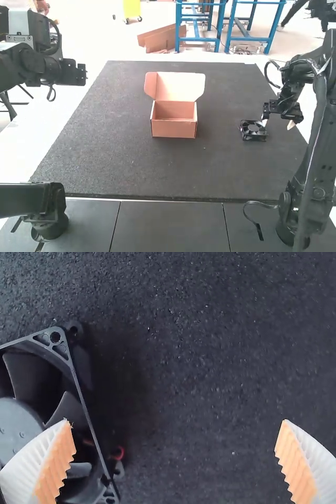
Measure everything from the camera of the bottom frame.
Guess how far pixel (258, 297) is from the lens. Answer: 5.4 inches
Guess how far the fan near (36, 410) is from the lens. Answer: 4.8 inches
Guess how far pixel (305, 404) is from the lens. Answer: 6.2 inches
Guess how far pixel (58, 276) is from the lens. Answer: 5.1 inches
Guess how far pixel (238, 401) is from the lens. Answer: 6.1 inches
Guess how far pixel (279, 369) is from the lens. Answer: 5.9 inches
